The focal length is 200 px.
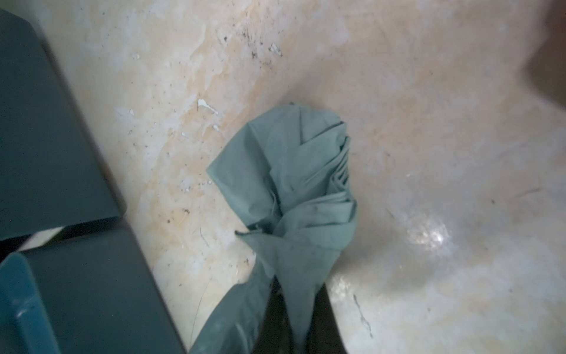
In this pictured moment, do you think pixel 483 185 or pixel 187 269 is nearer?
pixel 483 185

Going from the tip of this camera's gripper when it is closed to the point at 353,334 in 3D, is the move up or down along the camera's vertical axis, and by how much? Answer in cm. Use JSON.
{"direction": "down", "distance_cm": 4.6}

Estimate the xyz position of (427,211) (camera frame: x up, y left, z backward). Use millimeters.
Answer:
(-21, -80, -115)

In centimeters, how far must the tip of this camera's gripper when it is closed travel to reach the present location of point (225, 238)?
7.2

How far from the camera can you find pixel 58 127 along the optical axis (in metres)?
0.160

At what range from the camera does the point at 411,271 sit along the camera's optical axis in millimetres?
119

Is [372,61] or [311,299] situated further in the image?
[372,61]

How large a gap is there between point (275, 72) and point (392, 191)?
0.105 meters

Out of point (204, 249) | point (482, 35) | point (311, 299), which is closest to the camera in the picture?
point (311, 299)

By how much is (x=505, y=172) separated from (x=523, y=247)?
38 millimetres

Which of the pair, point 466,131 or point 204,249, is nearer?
point 466,131

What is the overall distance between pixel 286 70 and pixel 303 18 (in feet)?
0.107

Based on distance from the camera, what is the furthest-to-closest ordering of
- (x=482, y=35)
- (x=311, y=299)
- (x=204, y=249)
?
(x=204, y=249) > (x=482, y=35) > (x=311, y=299)

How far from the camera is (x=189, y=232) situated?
0.511ft

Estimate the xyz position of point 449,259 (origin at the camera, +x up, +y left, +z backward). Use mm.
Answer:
(-46, -91, -113)

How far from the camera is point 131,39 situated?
6.53 inches

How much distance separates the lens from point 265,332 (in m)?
0.062

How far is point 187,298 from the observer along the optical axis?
0.158 meters

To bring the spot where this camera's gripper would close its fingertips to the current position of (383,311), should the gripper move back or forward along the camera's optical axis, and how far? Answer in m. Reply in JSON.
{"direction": "forward", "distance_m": 0.027}

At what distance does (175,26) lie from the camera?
0.155 meters

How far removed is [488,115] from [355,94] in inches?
2.79

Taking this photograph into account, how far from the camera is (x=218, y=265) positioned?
15.0cm

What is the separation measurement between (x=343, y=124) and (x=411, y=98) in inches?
1.67

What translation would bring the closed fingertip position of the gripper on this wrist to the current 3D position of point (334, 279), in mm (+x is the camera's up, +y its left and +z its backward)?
(-14, -28, -34)

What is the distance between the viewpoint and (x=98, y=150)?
17.7cm

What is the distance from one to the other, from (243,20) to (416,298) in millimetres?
205

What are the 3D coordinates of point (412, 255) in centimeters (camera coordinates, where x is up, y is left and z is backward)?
(-4.5, -7.3, -11.8)
